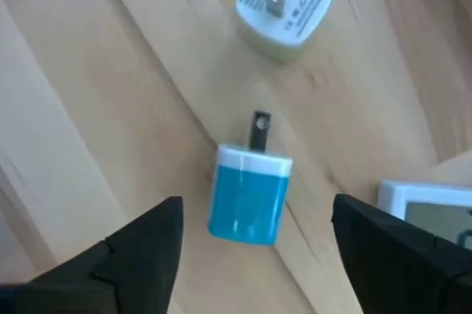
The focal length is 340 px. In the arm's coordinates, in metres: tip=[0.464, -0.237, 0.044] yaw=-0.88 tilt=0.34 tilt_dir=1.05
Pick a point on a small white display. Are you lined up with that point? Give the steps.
Small white display: pixel (471, 226)
Spot straight below the gripper: (267, 202)
Offset right in the image ~ 0.083 m
Offset up in the image ~ -0.013 m
Image right, in the arm's axes = (cos(yaw), sin(yaw)) = (cos(-0.88), sin(-0.88)) = (0.637, -0.771)
Image up, in the arm's axes = (-sin(yaw), cos(yaw)) = (0.771, 0.637)
Move = offset right * image right + offset up * image up = 0.083 * (0.637, -0.771) + (-0.013) * (0.771, 0.637) = (0.043, -0.072) m
New position = tip + move = (0.464, -0.237) + (0.043, -0.072) = (0.507, -0.309) m
Distance to move = sqrt(0.043**2 + (-0.072)**2) = 0.084 m
Lined up (within 0.02 m)? 0.084 >= 0.02, so no
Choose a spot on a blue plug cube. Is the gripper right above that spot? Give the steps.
Blue plug cube: pixel (251, 192)
Spot straight below the gripper: (267, 202)
Offset right in the image ~ -0.007 m
Offset up in the image ~ 0.003 m
Image right, in the arm's axes = (cos(yaw), sin(yaw)) = (cos(-0.88), sin(-0.88)) = (0.637, -0.771)
Image up, in the arm's axes = (-sin(yaw), cos(yaw)) = (0.771, 0.637)
Move = offset right * image right + offset up * image up = -0.007 * (0.637, -0.771) + 0.003 * (0.771, 0.637) = (-0.002, 0.007) m
New position = tip + move = (0.464, -0.237) + (-0.002, 0.007) = (0.462, -0.230) m
Distance to move = sqrt((-0.002)**2 + 0.007**2) = 0.007 m
Lined up (within 0.02 m)? 0.007 < 0.02, so yes
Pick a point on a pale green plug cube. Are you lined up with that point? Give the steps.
Pale green plug cube: pixel (286, 8)
Spot straight below the gripper: (267, 202)
Offset right in the image ~ 0.006 m
Offset up in the image ~ 0.068 m
Image right, in the arm's axes = (cos(yaw), sin(yaw)) = (cos(-0.88), sin(-0.88)) = (0.637, -0.771)
Image up, in the arm's axes = (-sin(yaw), cos(yaw)) = (0.771, 0.637)
Move = offset right * image right + offset up * image up = 0.006 * (0.637, -0.771) + 0.068 * (0.771, 0.637) = (0.056, 0.039) m
New position = tip + move = (0.464, -0.237) + (0.056, 0.039) = (0.520, -0.198) m
Distance to move = sqrt(0.056**2 + 0.039**2) = 0.068 m
Lined up (within 0.02 m)? 0.068 >= 0.02, so no
